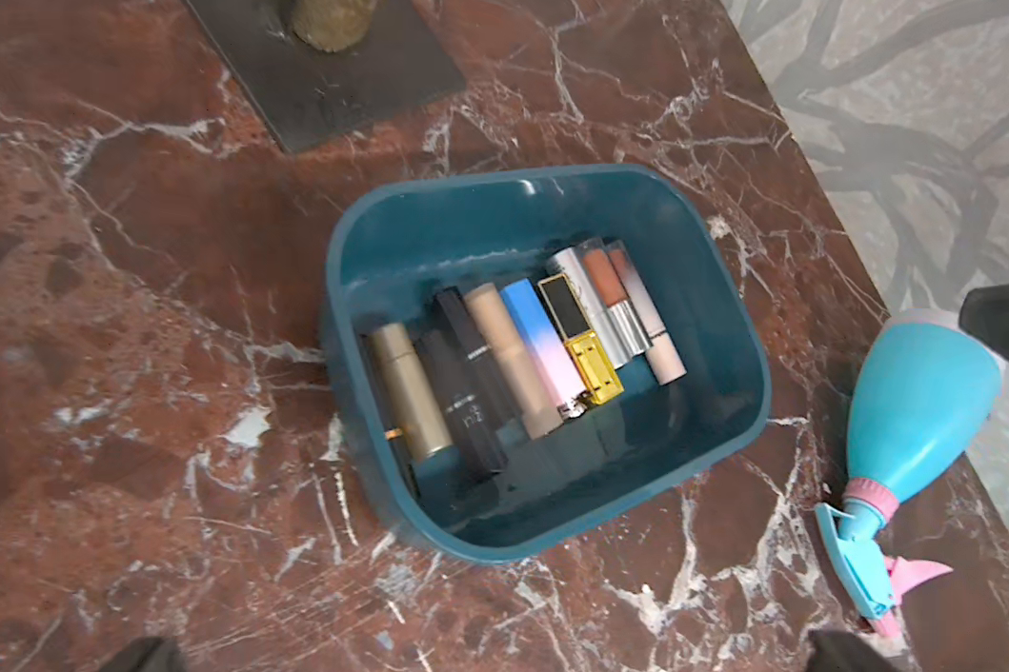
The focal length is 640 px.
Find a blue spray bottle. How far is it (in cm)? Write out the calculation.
Position in the image: (930, 377)
Endpoints: (862, 613), (945, 313)
Size in pixels = √((945 - 862)² + (613 - 313)²) = 311 px
Actual size ≈ 20.9 cm
Depth = focal length · actual size / size in pixels = 640 · 20.9 / 311 = 43.0 cm
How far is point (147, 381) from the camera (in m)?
0.278
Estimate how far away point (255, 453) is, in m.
0.288
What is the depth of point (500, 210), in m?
0.358
